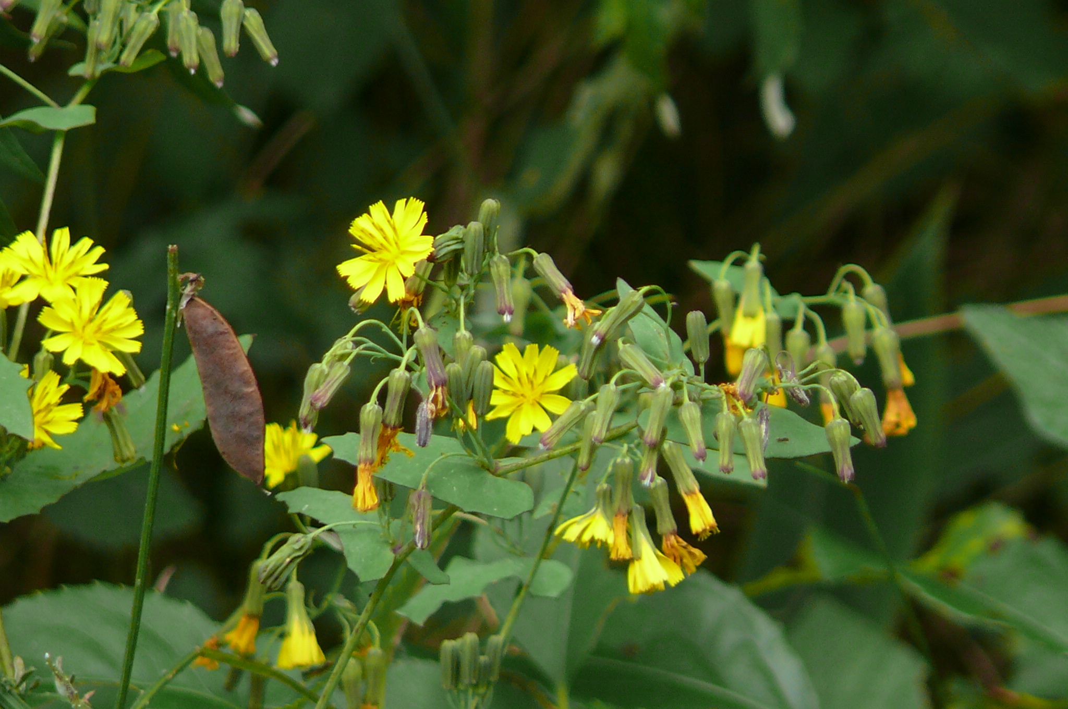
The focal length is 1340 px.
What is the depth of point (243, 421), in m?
0.203
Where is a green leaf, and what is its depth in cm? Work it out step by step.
Position in the image: (444, 474)
Edge pixels: (325, 438), (532, 504)
Size in the image = √((532 - 325)² + (504 - 438)²) = 217 px
Physical size ≈ 3.3 cm
Depth = focal length × physical size / size in the image = 1340 × 3.3 / 217 = 20.4 cm
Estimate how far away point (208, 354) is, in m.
0.202
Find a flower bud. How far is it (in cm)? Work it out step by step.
Position in the image: (502, 285)
Edge pixels: (498, 254), (507, 321)
Size in the image = √((507 - 498)² + (321 - 254)²) = 68 px
Physical size ≈ 1.1 cm
Depth = focal length × physical size / size in the image = 1340 × 1.1 / 68 = 21.7 cm
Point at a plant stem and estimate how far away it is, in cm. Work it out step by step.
Position in the image: (536, 560)
Edge pixels: (502, 645), (577, 461)
Size in the image = √((577 - 502)² + (645 - 461)²) = 199 px
Physical size ≈ 3.2 cm
Depth = focal length × physical size / size in the image = 1340 × 3.2 / 199 = 21.5 cm
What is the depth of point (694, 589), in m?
0.287
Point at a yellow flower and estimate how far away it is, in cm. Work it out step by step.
Position in the image: (387, 249)
Edge pixels: (360, 299), (414, 198)
Size in the image = √((414 - 360)² + (299 - 198)²) = 115 px
Physical size ≈ 1.8 cm
Depth = focal length × physical size / size in the image = 1340 × 1.8 / 115 = 21.0 cm
